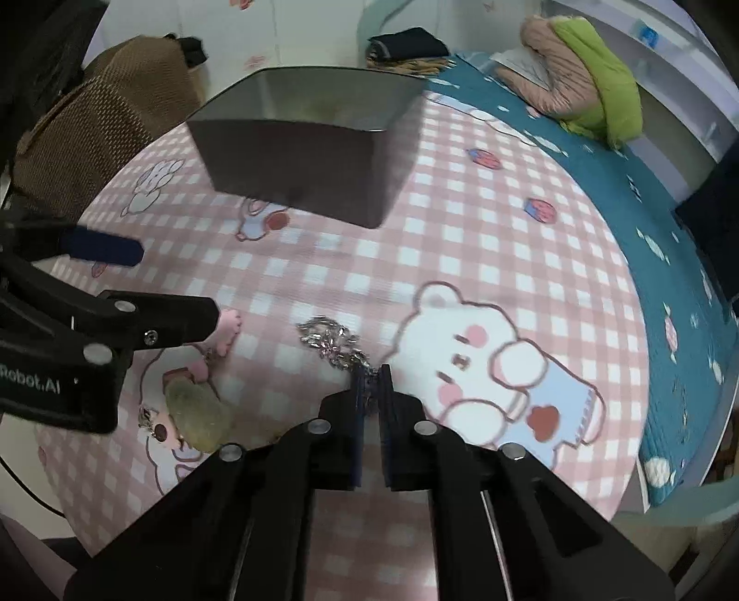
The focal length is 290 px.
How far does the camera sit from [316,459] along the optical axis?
2.71 inches

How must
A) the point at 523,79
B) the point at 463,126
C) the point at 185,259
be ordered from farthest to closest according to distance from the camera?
1. the point at 523,79
2. the point at 463,126
3. the point at 185,259

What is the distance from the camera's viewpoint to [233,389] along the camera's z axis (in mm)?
127

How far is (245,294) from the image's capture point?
151 millimetres

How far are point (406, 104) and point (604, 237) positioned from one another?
0.627 ft

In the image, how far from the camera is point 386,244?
0.542 ft

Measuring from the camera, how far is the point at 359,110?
13.0cm

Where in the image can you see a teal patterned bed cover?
[624, 194]

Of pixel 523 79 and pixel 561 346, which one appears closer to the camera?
pixel 561 346

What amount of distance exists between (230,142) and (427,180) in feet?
0.453

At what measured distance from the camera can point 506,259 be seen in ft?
0.530

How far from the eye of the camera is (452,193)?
0.187m

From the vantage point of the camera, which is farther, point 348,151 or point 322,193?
point 322,193

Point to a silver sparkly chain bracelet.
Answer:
(334, 341)

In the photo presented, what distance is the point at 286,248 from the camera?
164mm

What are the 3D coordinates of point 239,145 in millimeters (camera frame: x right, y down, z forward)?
(-78, -94, 141)

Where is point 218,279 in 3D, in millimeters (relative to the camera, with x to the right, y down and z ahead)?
(-91, -13, 156)

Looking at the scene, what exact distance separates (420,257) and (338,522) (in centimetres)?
14.6

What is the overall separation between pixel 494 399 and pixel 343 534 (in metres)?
0.098

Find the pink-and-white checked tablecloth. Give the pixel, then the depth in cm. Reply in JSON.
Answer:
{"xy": [462, 241], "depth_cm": 16.7}
